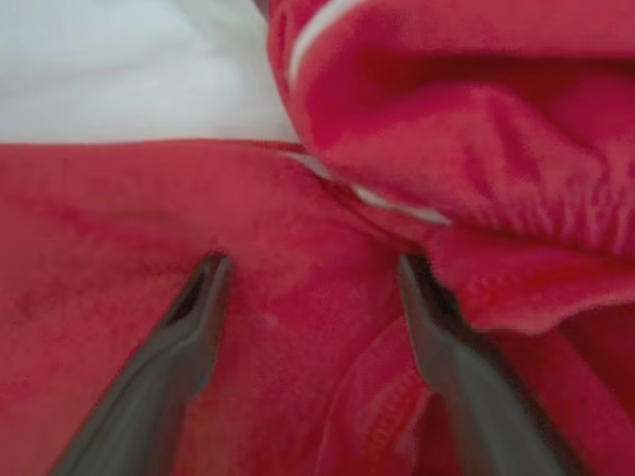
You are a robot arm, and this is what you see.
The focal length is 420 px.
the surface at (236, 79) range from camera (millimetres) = 111
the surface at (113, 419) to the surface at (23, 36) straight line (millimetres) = 108
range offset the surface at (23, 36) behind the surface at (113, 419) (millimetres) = 46
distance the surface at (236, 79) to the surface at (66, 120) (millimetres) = 48
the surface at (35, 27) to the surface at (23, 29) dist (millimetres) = 3
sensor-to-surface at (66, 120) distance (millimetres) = 110
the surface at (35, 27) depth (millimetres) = 110
